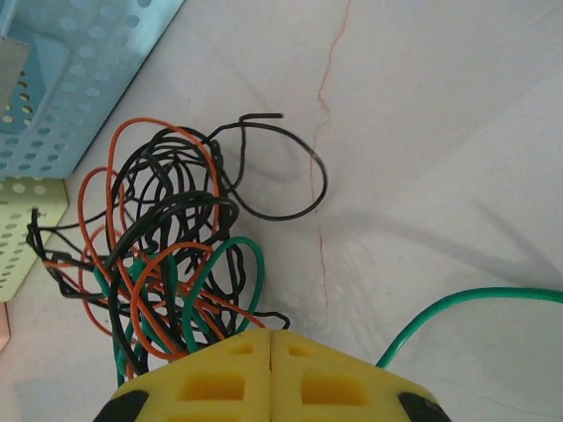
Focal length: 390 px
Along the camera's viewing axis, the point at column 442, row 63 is 13.0 cm out.
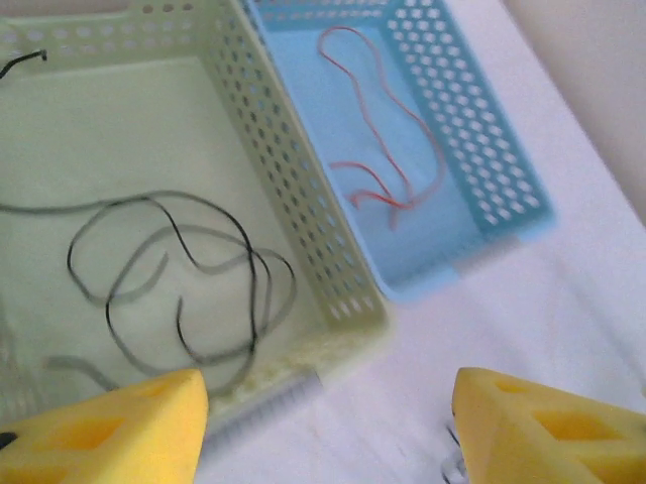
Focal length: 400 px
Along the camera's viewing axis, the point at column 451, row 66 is 39.0 cm out.
